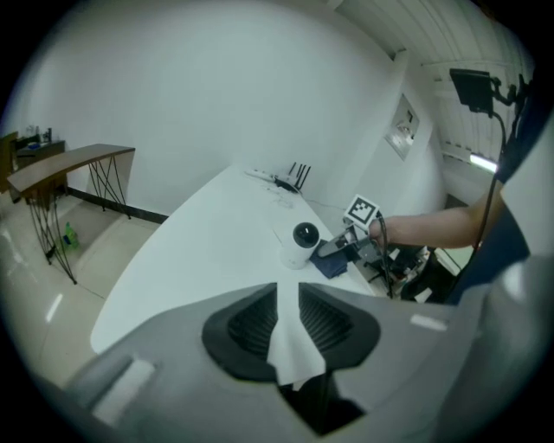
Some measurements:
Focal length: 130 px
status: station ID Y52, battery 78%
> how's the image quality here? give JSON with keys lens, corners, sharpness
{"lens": "strong fisheye distortion", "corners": "dark vignette", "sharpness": "somewhat soft"}
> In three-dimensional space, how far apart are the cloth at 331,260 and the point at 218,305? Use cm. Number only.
31.0
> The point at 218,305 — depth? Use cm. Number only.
6.7
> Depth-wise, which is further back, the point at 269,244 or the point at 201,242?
point at 269,244
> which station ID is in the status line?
Y52
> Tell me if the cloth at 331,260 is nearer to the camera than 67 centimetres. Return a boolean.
True
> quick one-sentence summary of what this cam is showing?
A fisheye view over a gripper with black ribbed fingers facing a white table that has a white and black cylindrical object, a dark blue cloth-like item and a router-like device with antennas, while a person's arm reaches in from the right with another device carrying a square marker.
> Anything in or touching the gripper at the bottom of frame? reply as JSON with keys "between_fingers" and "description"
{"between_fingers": true, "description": "white, strip-like item, possibly cloth or paper"}
